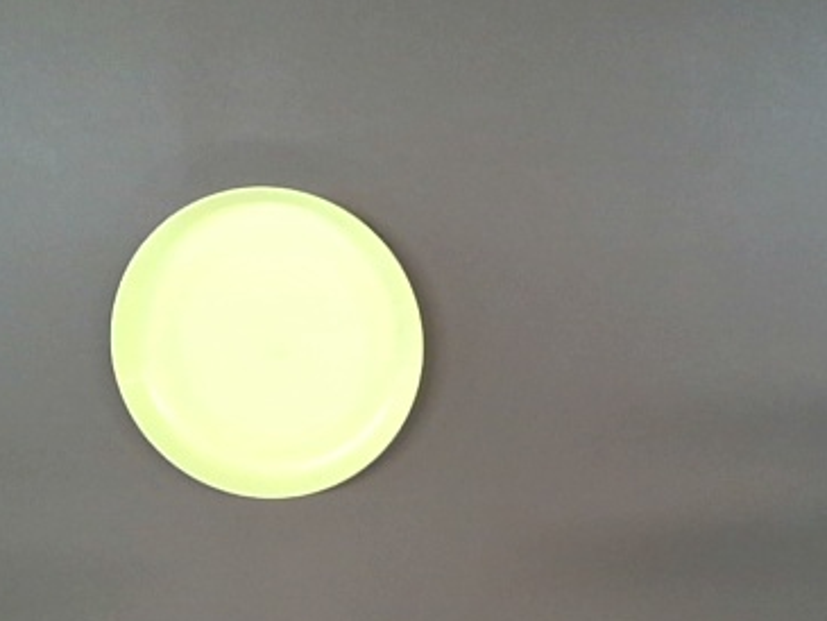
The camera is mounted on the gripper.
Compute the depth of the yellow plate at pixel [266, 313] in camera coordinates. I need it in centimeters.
52.4 centimeters.
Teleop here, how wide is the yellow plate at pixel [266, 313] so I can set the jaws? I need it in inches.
7.2 inches.
